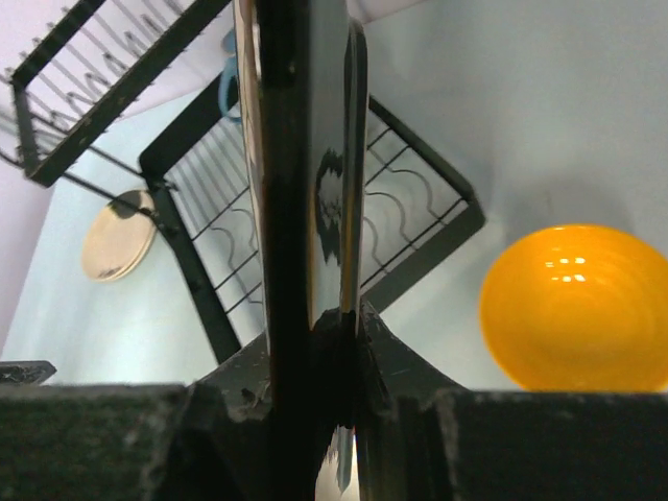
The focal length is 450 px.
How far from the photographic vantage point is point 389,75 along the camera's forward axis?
553 mm

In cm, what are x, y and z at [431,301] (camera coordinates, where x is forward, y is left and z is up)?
(42.3, -9.1, -4.8)

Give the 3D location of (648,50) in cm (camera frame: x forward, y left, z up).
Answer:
(41.4, -29.1, 18.5)

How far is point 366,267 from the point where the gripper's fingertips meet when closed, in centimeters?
30.2

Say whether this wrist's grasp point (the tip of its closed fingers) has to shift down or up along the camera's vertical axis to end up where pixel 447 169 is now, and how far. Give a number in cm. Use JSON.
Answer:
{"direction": "up", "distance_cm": 9.2}

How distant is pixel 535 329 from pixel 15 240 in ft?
2.969

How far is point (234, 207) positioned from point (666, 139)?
45.5 cm

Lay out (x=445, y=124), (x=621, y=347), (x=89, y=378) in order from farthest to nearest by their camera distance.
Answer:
(x=89, y=378), (x=445, y=124), (x=621, y=347)

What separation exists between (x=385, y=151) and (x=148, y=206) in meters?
0.384

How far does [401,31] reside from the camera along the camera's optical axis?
57.1cm

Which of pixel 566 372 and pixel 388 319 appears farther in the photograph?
pixel 388 319

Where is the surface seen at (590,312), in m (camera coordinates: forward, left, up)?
(0.311, -0.178, -0.043)

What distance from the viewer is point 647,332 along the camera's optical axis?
11.15 inches

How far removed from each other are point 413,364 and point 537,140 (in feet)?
1.346

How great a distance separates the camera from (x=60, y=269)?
754mm

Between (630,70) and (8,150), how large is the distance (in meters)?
0.992

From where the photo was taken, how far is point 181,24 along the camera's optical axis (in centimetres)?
34.4

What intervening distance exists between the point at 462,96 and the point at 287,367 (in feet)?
1.586

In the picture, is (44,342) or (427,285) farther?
(44,342)

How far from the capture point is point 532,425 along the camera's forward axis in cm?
3.3

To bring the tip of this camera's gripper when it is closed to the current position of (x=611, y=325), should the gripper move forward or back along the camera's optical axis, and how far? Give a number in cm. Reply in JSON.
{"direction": "forward", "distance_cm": 14.9}

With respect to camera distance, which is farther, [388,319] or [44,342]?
[44,342]

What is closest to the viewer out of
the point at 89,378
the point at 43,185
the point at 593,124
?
the point at 43,185

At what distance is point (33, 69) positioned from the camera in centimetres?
48.4

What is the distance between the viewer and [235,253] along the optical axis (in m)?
0.543

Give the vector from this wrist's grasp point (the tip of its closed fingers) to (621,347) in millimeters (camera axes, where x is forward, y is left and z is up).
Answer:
(140, -188, -44)

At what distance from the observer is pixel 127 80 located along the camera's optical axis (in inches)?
13.85
